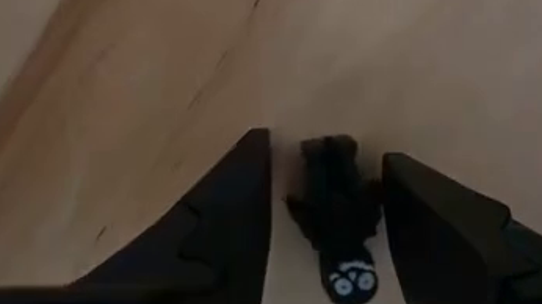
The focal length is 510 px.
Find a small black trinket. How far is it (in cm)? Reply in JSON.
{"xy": [332, 221], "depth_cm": 10.7}
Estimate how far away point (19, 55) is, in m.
0.102
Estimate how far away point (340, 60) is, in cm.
11.0
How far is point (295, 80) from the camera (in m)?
0.109
